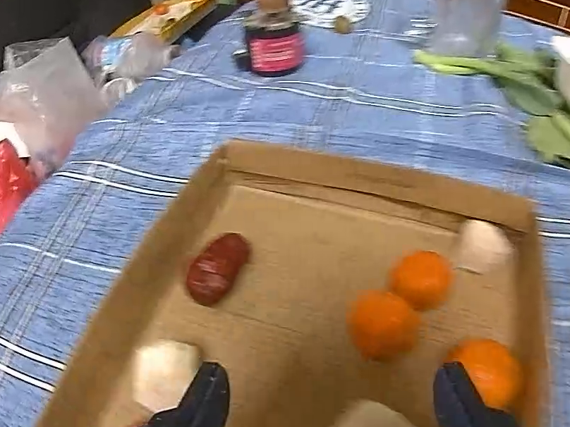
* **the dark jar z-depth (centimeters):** 36
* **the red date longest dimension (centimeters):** 4
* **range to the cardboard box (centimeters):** 26
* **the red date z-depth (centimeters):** 22
